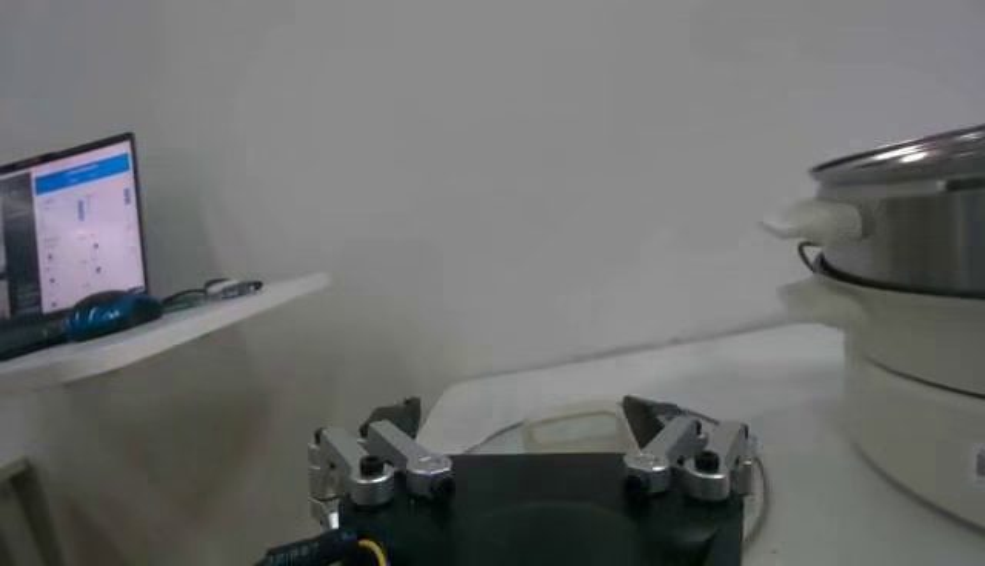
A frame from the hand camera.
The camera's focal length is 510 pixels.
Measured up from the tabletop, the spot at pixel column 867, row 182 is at 8.4 in.
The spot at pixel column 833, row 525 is 0.0 in above the tabletop.
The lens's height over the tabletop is 9.8 in.
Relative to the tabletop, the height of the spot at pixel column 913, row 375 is 3.8 in.
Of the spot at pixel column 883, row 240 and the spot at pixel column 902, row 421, the spot at pixel column 883, row 240 is higher.
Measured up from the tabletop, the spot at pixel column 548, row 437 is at 2.0 in.
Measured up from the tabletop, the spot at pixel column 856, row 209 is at 7.8 in.
